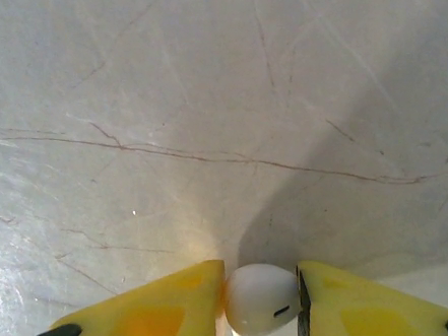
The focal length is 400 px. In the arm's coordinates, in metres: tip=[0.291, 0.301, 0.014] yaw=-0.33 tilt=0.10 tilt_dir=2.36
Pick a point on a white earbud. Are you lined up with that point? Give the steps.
White earbud: pixel (260, 295)
Going straight down, the gripper lands at: (261, 281)
Offset right in the picture ~ 0.001 m
Offset up in the picture ~ 0.003 m
Picture right, in the arm's axes = (cos(yaw), sin(yaw)) = (cos(-0.33), sin(-0.33)) = (0.946, -0.324)
Picture up, in the arm's axes = (-sin(yaw), cos(yaw)) = (0.324, 0.946)
Move = offset right * picture right + offset up * picture up = 0.001 * (0.946, -0.324) + 0.003 * (0.324, 0.946) = (0.002, 0.003) m
Goal = tip + move = (0.291, 0.301) + (0.002, 0.003) = (0.293, 0.304) m
Length of the move = sqrt(0.002**2 + 0.003**2) = 0.004 m
Lined up (within 0.02 m)? 0.004 < 0.02, so yes
